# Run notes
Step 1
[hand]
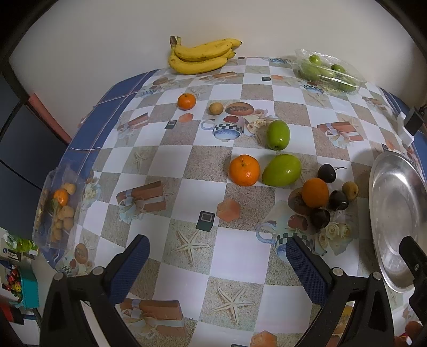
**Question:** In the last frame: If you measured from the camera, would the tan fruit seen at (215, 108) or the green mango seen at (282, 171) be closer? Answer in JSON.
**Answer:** {"estimate": "green mango"}

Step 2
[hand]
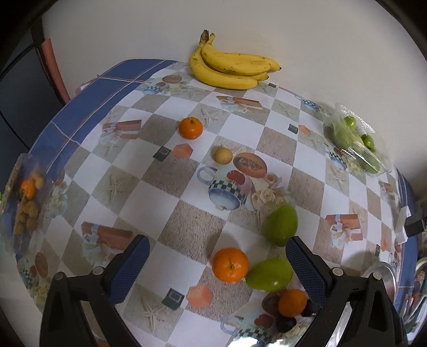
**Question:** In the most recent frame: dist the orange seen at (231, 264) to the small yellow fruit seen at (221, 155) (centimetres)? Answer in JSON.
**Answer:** {"estimate_cm": 14}

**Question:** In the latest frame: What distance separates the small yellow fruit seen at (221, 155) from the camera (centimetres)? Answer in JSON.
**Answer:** {"estimate_cm": 22}

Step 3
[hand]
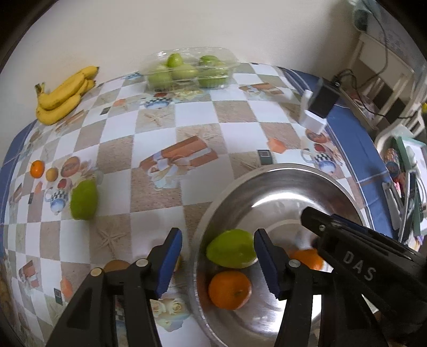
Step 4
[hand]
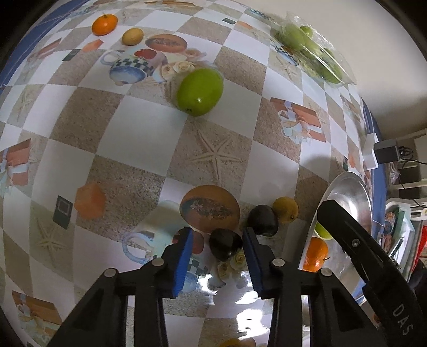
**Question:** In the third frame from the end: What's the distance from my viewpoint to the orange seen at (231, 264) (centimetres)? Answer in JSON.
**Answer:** {"estimate_cm": 15}

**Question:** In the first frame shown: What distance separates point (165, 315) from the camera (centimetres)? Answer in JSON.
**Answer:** {"estimate_cm": 16}

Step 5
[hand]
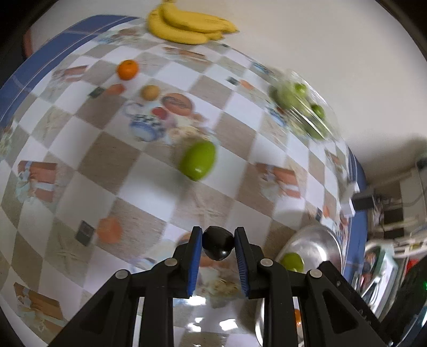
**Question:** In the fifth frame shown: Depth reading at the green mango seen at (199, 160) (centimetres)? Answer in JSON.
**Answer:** {"estimate_cm": 17}

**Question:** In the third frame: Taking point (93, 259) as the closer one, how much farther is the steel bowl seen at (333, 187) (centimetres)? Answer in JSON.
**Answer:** {"estimate_cm": 3}

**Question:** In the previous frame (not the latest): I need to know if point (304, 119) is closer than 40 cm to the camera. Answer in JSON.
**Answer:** {"estimate": true}

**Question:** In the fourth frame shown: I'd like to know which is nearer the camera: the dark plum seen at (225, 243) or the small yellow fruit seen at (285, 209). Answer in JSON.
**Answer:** {"estimate": "dark plum"}

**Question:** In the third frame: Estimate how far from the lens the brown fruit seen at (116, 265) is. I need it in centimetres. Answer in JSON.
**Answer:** {"estimate_cm": 15}

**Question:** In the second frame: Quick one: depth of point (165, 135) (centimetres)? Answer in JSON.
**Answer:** {"estimate_cm": 25}

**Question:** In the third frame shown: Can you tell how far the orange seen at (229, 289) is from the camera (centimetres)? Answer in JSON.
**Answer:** {"estimate_cm": 12}

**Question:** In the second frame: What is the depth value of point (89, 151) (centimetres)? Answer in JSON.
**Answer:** {"estimate_cm": 23}

